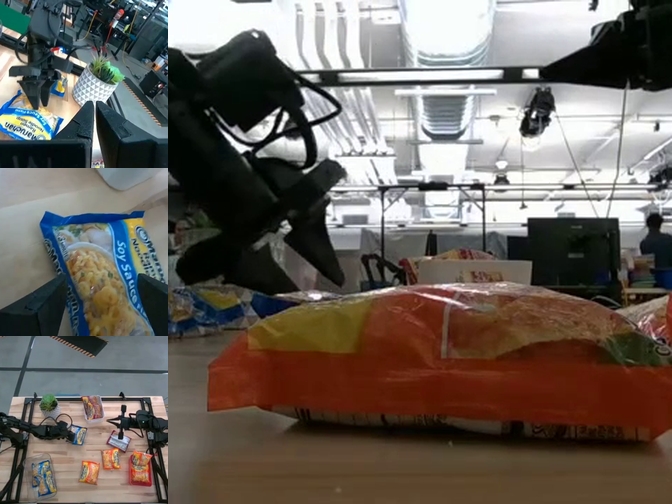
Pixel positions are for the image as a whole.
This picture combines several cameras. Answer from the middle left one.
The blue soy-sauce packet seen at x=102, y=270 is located 0.3 inches from the end effector's fingertips.
